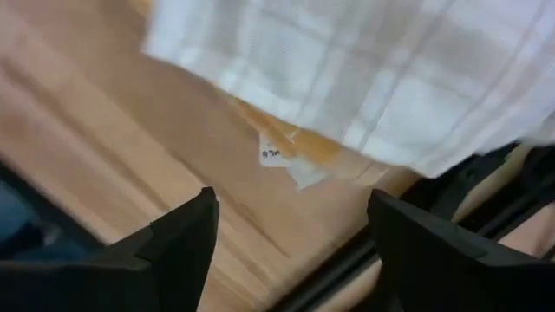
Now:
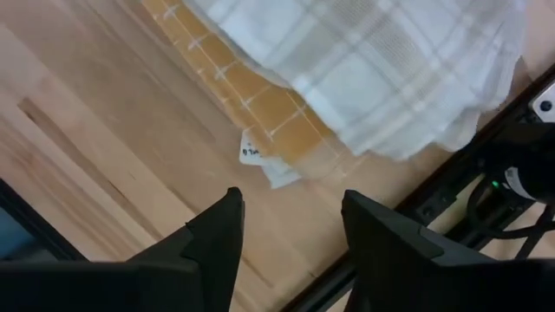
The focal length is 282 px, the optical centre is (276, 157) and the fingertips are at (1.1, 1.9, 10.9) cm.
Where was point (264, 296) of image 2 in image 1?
[280, 266]
